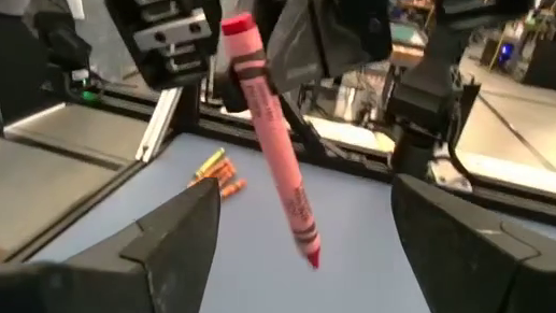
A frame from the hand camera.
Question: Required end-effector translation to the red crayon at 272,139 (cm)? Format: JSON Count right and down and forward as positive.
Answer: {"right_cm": -1, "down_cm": -2, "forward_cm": 0}

